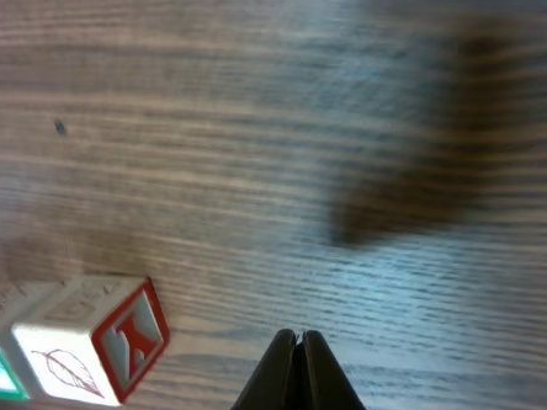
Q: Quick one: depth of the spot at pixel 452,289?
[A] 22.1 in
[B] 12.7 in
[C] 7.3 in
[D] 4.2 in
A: [D]
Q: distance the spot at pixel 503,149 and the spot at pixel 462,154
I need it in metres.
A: 0.009 m
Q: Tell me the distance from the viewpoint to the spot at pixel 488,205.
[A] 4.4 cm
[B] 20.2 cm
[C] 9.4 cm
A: [C]
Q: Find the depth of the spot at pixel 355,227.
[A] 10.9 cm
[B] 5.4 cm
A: [A]
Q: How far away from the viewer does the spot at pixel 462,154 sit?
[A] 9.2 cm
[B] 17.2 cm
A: [A]
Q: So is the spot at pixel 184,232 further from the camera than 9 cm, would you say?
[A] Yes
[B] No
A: [A]
